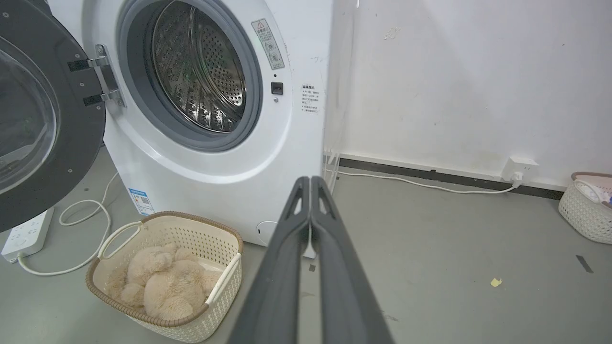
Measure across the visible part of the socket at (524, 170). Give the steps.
Actual size ≈ 11.7 cm
Opposite edges: (504, 167), (537, 173)
Size in the image = sqrt((537 - 504)^2 + (173 - 167)^2) = 34 px
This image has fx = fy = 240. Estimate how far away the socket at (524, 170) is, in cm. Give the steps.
Depth = focal length * actual size / size in the image = 240 * 11.7 / 34 = 82.6 cm
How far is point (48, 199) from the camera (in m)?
0.477
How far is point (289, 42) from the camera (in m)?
0.371
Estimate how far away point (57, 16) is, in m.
0.464
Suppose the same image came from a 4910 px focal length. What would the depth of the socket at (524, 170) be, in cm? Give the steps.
Depth = focal length * actual size / size in the image = 4910 * 11.7 / 34 = 1689.6 cm
